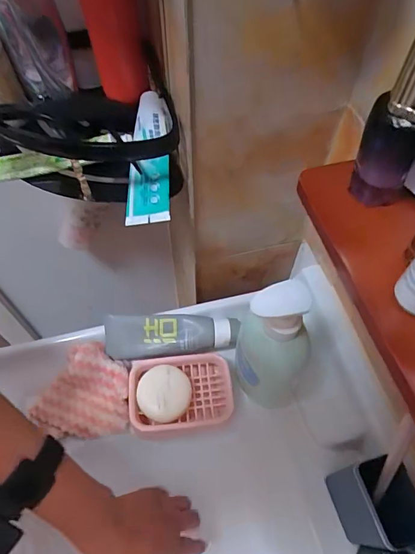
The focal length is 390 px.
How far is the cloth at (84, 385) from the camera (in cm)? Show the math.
Edges: (28, 412), (128, 412)
Actual span ≈ 12.1 cm
Apparent span = 128 - 28 = 100 px
Depth = focal length * actual span / apparent span = 390 * 12.1 / 100 = 47.2 cm
